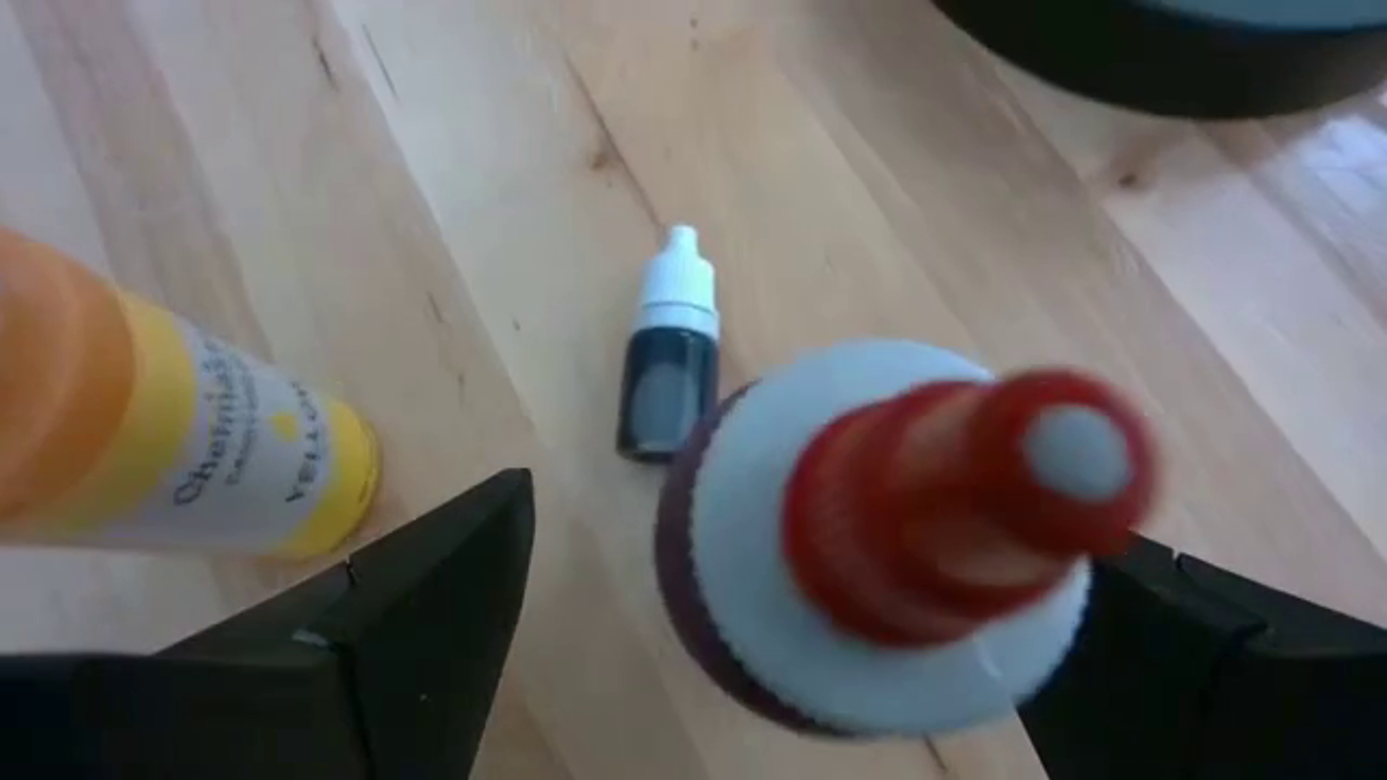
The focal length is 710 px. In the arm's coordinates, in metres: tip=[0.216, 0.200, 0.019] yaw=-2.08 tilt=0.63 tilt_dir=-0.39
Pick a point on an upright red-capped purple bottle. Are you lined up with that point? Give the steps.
Upright red-capped purple bottle: at (900, 542)
Spot straight below the gripper: (758, 503)
Offset right in the picture ≈ 0.007 m
Offset up in the picture ≈ -0.009 m
Picture right, in the arm's axes = (cos(yaw), sin(yaw)) = (cos(-2.08), sin(-2.08)) = (-0.487, -0.873)
Picture up, in the arm's axes = (-sin(yaw), cos(yaw)) = (0.873, -0.487)
Move = offset right · picture right + offset up · picture up = 0.007 · (-0.487, -0.873) + (-0.009) · (0.873, -0.487) = (-0.011, -0.002) m
Target = tip + move = (0.216, 0.200) + (-0.011, -0.002) = (0.205, 0.198) m
Distance to move = √((-0.011)² + (-0.002)²) = 0.011 m
Lined up (within 0.02 m)? 0.011 < 0.02, so yes
